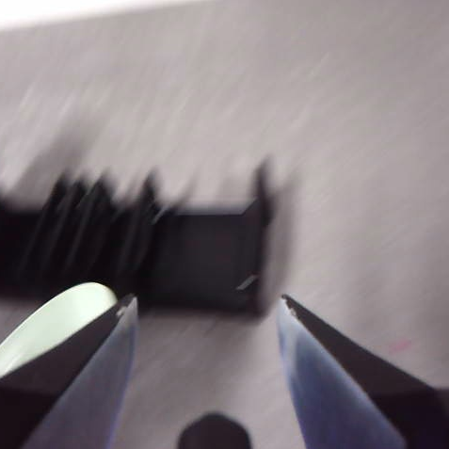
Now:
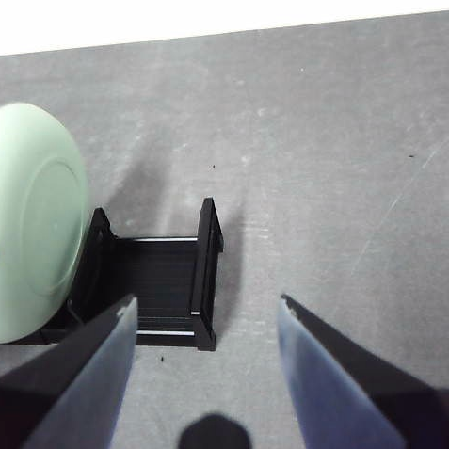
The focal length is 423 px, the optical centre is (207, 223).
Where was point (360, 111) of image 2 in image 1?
[427, 66]
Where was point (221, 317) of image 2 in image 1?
[271, 288]
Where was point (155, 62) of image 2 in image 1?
[201, 20]
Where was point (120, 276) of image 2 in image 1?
[167, 244]
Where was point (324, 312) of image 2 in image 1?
[382, 286]
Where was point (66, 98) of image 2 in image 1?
[110, 62]
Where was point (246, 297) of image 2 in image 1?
[297, 269]
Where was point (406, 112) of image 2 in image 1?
out of view
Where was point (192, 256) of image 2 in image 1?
[240, 225]
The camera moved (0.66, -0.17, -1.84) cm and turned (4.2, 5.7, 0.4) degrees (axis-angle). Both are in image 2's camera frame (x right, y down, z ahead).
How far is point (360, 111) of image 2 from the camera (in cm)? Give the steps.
Same point in image 1: (427, 66)
Lens distortion: small
Corrected for the turn = (427, 66) rotated by (-4.2, -5.7, -0.4) degrees = (371, 105)
Parallax in x = 371 - 360 = 11 px
Pixels from centre = 371 - 207 = 164 px
Depth = (focal length * move right - pixels from centre * move ahead) / parallax = (423 * 0.66 - 164 * (-1.84)) / 11 = (279.18 - (-301.76)) / 11 = 580.94 / 11 = 52.8 cm
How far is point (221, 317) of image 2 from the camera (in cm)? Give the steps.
Same point in image 1: (271, 288)
Lens distortion: small
Corrected for the turn = (271, 288) rotated by (-4.2, -5.7, -0.4) degrees = (230, 319)
Parallax in x = 230 - 221 = 9 px, too small to triangulate
Depth ~ 41.0 cm
